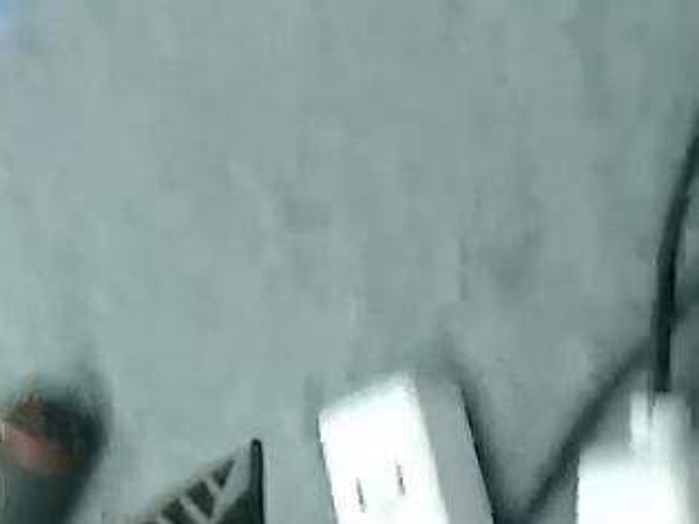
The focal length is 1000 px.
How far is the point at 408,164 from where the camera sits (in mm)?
251

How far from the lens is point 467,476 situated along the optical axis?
0.227 metres

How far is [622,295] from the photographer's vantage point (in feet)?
0.703

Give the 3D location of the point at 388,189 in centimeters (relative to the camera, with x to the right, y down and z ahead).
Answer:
(1.0, -1.8, 25.4)

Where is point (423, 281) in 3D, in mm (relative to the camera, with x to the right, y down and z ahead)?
(18, 5, 243)

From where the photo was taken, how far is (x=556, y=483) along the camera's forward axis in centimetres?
21.9

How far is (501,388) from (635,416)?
3.7cm

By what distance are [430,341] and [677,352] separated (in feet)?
0.198

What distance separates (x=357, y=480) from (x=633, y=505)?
7.0 cm

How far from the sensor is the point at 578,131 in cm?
22.2

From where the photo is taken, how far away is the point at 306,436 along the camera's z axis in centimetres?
26.5

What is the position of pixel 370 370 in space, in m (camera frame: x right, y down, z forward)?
(0.005, 0.027, 0.250)

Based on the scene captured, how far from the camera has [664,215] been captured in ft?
0.687

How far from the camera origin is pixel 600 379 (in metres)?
0.215

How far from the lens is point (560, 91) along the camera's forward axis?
22.6cm
